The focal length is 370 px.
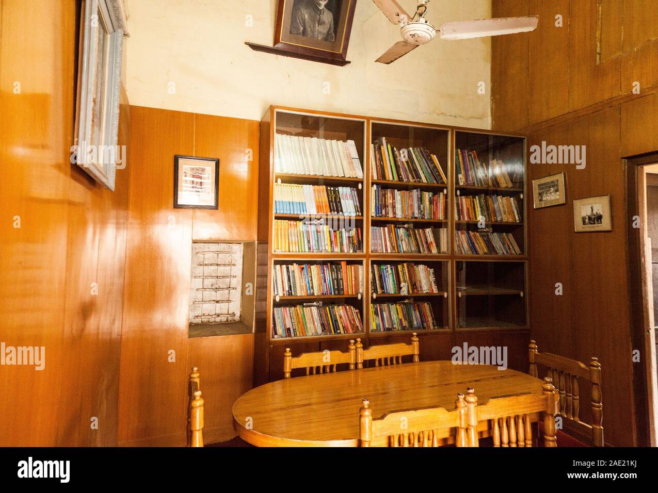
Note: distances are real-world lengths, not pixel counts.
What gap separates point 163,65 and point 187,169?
3.03 feet

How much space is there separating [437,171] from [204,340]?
2622 mm

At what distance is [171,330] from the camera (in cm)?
306

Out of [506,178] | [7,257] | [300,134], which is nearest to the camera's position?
[7,257]

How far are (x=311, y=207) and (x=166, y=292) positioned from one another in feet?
4.58

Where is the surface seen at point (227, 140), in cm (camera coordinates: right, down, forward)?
(-89, -94, 325)

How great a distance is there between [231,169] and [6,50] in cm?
240

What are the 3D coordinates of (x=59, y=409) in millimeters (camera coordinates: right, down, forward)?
(-911, 552, 1249)

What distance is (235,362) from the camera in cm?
320

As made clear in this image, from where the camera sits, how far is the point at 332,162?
328 cm

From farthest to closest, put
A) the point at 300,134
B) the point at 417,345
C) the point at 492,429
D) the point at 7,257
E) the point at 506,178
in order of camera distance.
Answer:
the point at 506,178, the point at 300,134, the point at 417,345, the point at 492,429, the point at 7,257

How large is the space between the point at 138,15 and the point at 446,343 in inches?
154

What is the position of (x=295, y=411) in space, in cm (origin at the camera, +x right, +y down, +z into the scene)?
(-16, 77, 173)

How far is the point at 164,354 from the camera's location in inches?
119

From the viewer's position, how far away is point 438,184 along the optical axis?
3546 millimetres

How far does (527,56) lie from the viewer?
3817mm

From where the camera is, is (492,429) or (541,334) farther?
(541,334)

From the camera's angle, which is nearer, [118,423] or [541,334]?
[118,423]

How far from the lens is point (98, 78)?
4.80 feet

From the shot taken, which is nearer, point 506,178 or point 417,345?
point 417,345

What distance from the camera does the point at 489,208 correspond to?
377cm

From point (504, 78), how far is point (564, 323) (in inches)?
105

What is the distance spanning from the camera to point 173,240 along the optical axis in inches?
121
